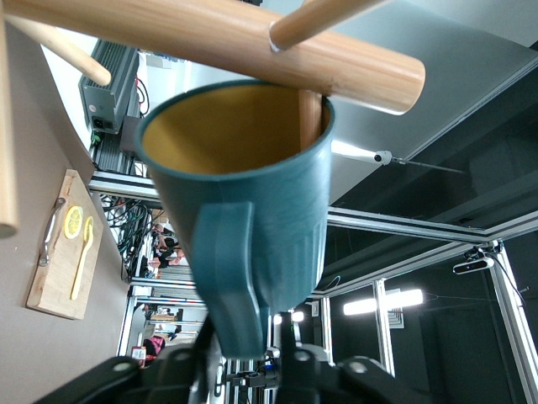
TCP delta to the thick post seen at <227, 42>: 0.005 metres to the left; 0.124 metres up; 0.038 metres back
the cup seen at <244, 203> from gripper fingertips: 0.085 metres
